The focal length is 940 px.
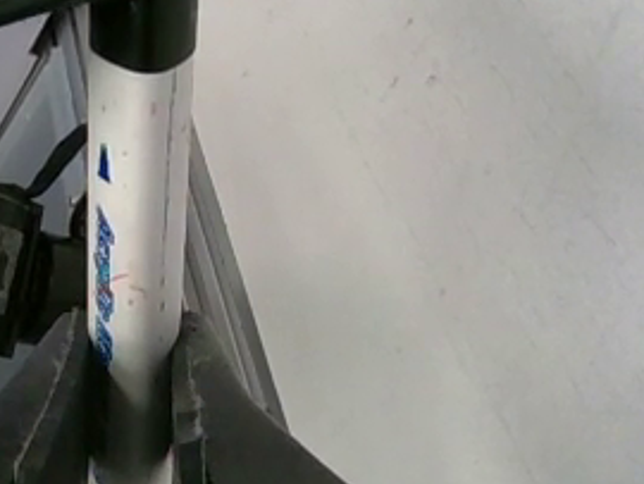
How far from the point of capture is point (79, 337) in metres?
0.127

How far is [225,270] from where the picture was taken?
0.465m

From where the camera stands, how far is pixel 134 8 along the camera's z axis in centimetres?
10.1

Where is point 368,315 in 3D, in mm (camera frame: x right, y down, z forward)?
(17, 29, 378)

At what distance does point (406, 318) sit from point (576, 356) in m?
0.075

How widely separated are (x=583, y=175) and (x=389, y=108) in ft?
0.343

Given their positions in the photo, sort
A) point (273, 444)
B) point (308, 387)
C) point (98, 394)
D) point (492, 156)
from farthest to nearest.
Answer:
1. point (308, 387)
2. point (492, 156)
3. point (98, 394)
4. point (273, 444)

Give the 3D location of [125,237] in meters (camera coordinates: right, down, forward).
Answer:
(-0.025, -0.001, 0.117)

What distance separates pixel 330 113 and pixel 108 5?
1.091 feet

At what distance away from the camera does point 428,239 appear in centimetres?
36.5

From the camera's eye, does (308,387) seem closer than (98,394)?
No

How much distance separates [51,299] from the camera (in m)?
0.466

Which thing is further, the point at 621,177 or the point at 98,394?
the point at 621,177

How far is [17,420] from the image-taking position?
0.095 metres

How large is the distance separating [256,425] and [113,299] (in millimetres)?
34

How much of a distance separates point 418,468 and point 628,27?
0.164m

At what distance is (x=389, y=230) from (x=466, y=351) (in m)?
0.067

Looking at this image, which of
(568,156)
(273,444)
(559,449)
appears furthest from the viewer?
(568,156)

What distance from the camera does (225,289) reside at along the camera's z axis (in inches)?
18.12

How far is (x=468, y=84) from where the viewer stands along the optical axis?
0.370 metres

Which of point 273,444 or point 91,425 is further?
point 91,425

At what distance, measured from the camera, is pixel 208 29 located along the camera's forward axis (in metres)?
0.543

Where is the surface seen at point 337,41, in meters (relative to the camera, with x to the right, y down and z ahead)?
(0.006, -0.094, 0.441)
